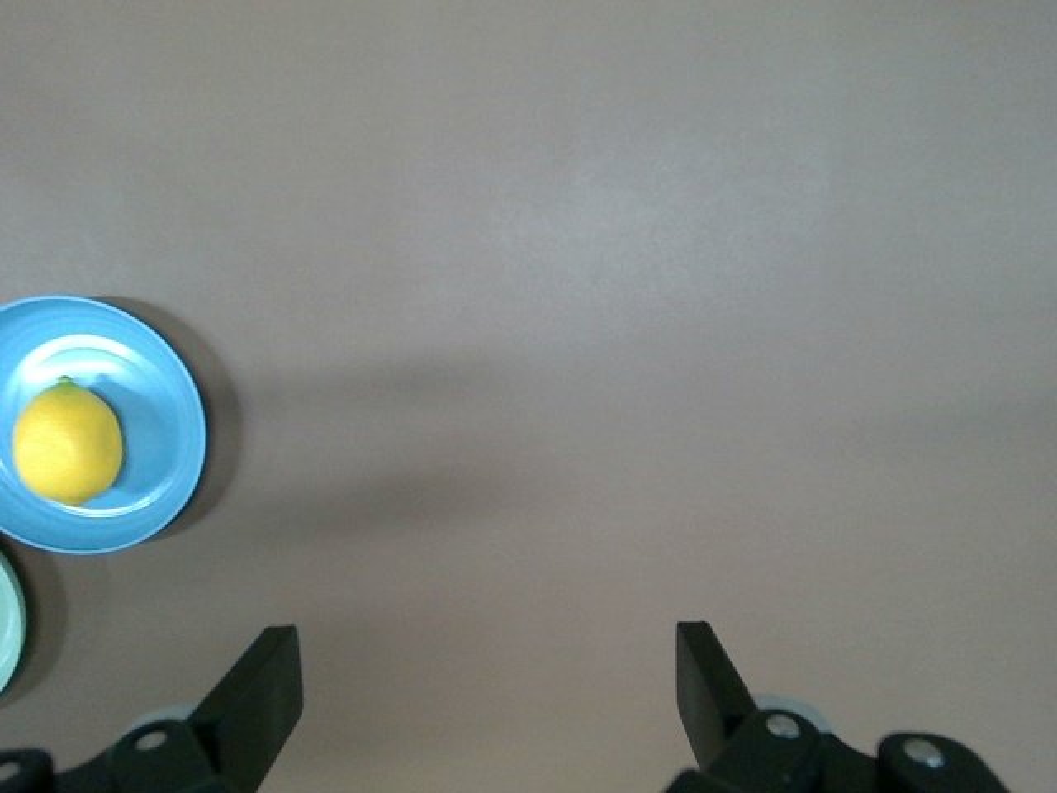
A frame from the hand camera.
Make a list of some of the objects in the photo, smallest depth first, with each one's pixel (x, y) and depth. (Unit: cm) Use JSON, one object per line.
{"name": "yellow lemon", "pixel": [66, 445], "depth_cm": 44.1}
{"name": "blue plate", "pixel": [108, 351], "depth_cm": 48.8}

